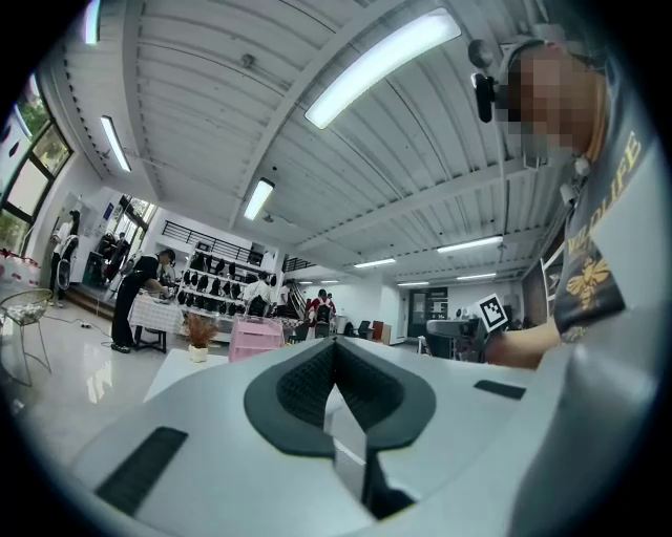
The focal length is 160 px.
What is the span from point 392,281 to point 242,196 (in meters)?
5.091

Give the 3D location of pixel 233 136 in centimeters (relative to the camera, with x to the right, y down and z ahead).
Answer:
(-119.6, -152.5, 137.5)

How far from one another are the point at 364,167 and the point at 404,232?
1.739m

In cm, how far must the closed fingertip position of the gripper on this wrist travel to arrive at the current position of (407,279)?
571.6

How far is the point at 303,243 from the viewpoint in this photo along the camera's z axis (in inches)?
166.32

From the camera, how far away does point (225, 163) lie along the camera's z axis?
5.774 ft

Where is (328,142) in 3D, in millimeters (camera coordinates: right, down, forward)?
(-73, -1354, 1481)

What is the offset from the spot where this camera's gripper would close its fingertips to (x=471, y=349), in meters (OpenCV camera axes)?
(0.254, 0.108, 0.115)

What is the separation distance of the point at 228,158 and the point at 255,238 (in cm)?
244.7

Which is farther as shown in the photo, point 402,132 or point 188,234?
point 188,234

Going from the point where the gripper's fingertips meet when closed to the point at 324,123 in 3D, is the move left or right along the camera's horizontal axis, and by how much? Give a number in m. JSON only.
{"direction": "left", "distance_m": 0.083}

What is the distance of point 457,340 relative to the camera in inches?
9.77

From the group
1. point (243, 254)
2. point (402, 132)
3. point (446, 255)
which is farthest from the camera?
point (243, 254)

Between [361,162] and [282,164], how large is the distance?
1.015 meters

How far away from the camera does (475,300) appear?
4.137 metres

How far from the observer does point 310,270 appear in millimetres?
6138

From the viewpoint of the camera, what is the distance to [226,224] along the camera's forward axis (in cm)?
345.6

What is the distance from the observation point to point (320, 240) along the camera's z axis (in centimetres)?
369.0

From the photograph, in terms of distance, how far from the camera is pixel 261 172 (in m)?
1.969

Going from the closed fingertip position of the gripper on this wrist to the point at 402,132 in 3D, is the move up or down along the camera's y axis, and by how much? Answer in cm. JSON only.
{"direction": "up", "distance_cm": 138.6}

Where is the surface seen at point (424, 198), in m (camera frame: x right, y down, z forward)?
(1.221, -0.907, 1.895)

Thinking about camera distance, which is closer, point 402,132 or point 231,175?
point 402,132

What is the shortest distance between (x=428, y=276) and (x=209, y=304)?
604.9 cm

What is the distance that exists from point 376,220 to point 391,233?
0.821 m

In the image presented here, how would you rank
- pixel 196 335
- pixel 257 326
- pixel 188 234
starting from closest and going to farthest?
1. pixel 196 335
2. pixel 257 326
3. pixel 188 234

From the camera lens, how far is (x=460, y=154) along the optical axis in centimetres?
126.4

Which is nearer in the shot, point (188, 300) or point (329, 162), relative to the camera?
point (329, 162)
